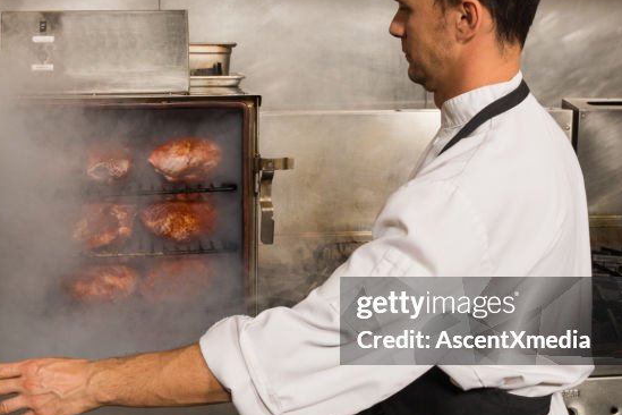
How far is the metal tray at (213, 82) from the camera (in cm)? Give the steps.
Edges: (189, 82), (242, 80)
Physical size ≈ 15.4 cm
Size in pixels = √((242 - 189)² + (82 - 80)²) = 53 px
Focal length ≈ 830 px
Distance = focal length × physical size / size in pixels = 830 × 15.4 / 53 = 241.2 cm
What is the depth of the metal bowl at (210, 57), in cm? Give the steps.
Edges: (189, 45), (236, 45)
Physical size ≈ 14.8 cm
Size in pixels = 236 - 189 = 47 px
Distance = focal length × physical size / size in pixels = 830 × 14.8 / 47 = 261.4 cm
